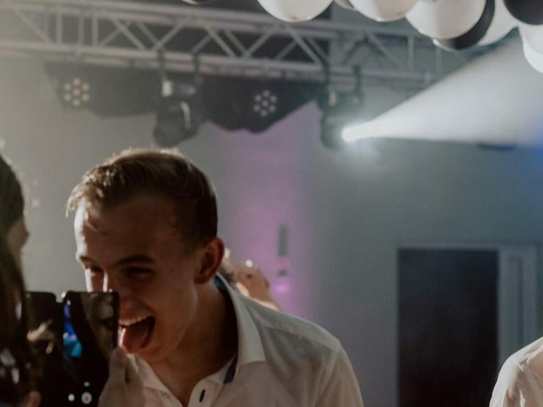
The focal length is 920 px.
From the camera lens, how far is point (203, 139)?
28.4 feet

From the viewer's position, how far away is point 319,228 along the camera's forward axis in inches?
351

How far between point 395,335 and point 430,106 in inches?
86.9

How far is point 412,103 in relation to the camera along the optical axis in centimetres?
872

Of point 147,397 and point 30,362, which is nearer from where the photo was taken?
point 30,362

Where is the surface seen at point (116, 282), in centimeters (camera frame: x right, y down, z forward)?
(-27, 14, 157)

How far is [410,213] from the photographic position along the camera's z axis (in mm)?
9242

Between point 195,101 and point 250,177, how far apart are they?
150 centimetres

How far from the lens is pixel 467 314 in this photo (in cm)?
940

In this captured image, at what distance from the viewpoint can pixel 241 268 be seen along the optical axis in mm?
3882

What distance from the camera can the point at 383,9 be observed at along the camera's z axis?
14.0ft

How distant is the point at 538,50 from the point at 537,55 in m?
0.30

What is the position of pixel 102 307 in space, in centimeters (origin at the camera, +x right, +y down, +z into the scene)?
(-22, 14, 117)

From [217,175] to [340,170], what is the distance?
4.05 feet

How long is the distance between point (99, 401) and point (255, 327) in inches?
25.9

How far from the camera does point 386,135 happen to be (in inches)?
358

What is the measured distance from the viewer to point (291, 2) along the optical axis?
4.12 meters

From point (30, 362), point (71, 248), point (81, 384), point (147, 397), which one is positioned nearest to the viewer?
point (30, 362)

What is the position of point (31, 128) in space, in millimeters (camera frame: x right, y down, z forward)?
(-2115, -660, 8082)

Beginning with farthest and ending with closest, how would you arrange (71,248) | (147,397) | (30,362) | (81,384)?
(71,248) → (147,397) → (81,384) → (30,362)

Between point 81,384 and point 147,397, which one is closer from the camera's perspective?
point 81,384

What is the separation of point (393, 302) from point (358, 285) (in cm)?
41
